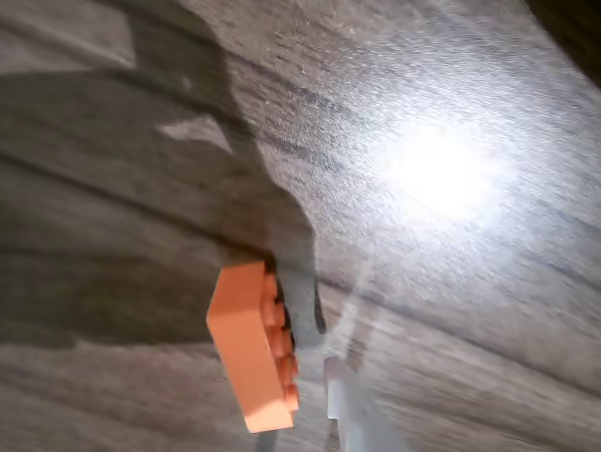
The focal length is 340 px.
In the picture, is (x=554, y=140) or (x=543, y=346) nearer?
(x=554, y=140)

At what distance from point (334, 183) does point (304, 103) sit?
0.016 metres

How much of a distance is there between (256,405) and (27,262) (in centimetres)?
5.7

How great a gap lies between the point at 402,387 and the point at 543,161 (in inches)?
2.45

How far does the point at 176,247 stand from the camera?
0.235ft

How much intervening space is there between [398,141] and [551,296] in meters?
0.054

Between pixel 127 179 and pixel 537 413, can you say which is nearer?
pixel 127 179

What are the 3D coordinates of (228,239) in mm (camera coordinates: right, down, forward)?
(-15, 3, 72)

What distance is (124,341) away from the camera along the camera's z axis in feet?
0.263

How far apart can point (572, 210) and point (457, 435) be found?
0.229 feet

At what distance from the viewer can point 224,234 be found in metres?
0.071

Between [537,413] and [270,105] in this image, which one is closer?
[270,105]

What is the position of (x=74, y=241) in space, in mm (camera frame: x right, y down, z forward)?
(-47, 3, 69)

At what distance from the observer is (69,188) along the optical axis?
0.065 meters

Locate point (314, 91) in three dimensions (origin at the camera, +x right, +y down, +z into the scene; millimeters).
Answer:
(2, -24, 62)

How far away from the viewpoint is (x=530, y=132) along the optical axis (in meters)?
0.068

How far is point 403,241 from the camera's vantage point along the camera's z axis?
0.075 meters

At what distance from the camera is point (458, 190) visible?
0.233 ft

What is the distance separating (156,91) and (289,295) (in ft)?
0.160

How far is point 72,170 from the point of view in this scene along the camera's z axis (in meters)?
0.064

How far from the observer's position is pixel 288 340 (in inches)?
3.07
